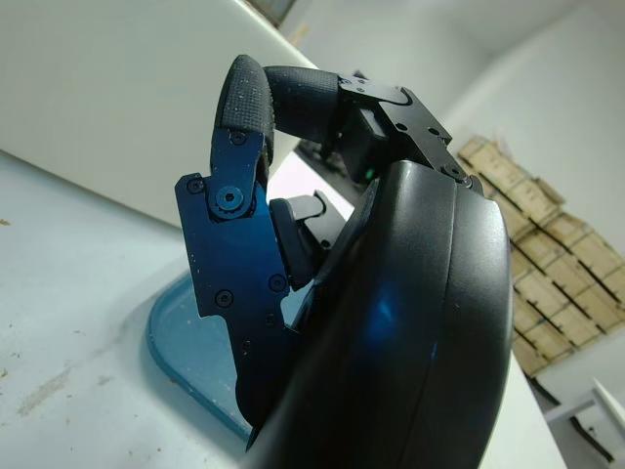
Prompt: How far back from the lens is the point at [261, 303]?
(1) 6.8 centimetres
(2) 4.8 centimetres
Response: 1

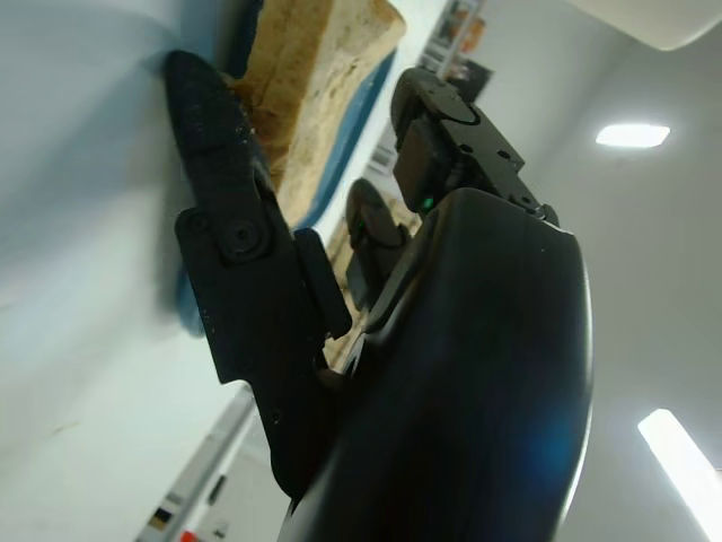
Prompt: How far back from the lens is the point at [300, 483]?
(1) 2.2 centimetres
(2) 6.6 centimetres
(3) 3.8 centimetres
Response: 2

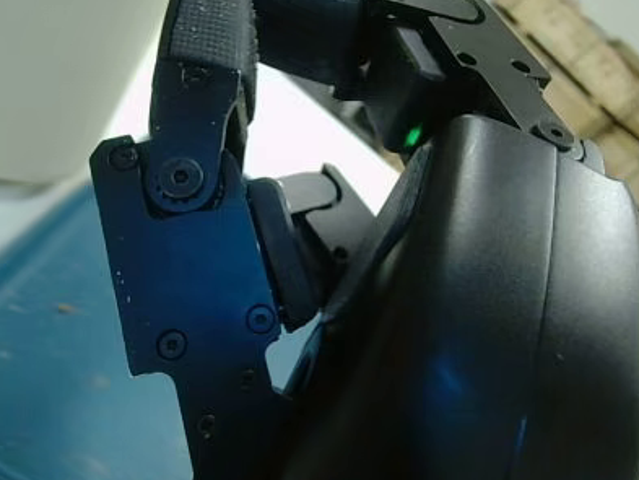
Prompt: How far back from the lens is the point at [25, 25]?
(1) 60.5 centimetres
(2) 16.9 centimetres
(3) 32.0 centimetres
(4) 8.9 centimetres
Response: 2

